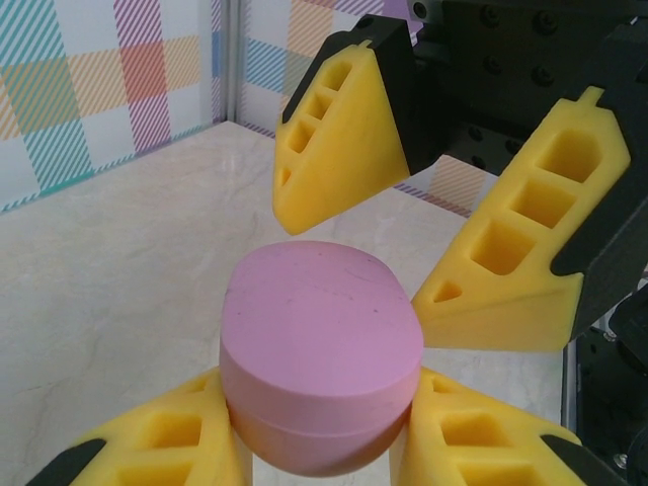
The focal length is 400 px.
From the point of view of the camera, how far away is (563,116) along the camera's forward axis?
0.084 meters

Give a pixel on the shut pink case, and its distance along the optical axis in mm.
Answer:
(319, 345), 67 mm

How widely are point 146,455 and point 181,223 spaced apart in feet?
1.766

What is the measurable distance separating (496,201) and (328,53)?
8.6 centimetres

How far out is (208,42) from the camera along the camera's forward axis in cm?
77.0

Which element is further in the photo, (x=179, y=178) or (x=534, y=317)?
(x=179, y=178)

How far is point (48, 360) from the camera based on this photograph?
1.229ft

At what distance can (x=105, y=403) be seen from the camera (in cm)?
35.3

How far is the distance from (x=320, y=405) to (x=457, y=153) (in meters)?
0.137

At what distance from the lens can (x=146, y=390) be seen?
36.9 centimetres

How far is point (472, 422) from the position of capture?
69mm

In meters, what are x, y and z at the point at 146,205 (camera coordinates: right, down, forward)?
(-0.254, -0.058, 0.586)

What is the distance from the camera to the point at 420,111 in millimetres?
153

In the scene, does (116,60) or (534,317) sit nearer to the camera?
(534,317)

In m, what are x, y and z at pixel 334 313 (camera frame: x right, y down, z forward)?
(0.003, 0.013, 0.074)

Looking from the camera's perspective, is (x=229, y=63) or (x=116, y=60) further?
(x=229, y=63)

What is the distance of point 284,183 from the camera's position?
0.136 metres

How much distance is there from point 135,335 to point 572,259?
0.423 meters
